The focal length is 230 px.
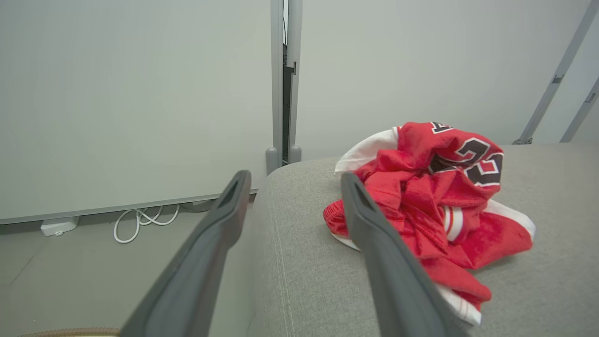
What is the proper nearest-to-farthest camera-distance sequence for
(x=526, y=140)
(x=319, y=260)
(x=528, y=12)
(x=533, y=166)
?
(x=319, y=260) → (x=533, y=166) → (x=528, y=12) → (x=526, y=140)

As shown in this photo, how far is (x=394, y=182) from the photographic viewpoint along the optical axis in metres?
0.229

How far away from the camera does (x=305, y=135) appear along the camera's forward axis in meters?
0.754

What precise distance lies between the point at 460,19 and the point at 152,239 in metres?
1.162

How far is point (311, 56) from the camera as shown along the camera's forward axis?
24.52 inches

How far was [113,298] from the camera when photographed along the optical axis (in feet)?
1.799

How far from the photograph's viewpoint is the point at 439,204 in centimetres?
22.7

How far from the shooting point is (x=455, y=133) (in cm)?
24.0

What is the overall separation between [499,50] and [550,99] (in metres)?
0.418

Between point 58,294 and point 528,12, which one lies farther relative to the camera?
point 528,12

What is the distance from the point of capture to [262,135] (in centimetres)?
71.8

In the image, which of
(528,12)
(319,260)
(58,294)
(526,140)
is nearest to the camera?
(319,260)

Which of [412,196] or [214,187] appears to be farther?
[214,187]

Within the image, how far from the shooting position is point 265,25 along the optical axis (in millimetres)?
561

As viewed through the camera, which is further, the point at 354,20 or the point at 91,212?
the point at 91,212

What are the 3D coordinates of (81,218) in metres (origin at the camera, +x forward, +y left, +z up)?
(0.766, 0.758, -0.186)

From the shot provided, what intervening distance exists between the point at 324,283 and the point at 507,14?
3.231 ft

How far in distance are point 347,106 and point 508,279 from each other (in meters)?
0.592

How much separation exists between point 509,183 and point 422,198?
11.76 inches

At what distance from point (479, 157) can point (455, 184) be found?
46 millimetres

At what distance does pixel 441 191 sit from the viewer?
226 mm

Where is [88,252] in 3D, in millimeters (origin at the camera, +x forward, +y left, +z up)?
(654, 628, -260)

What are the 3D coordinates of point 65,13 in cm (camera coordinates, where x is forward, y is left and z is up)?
(44.8, 49.5, 32.3)
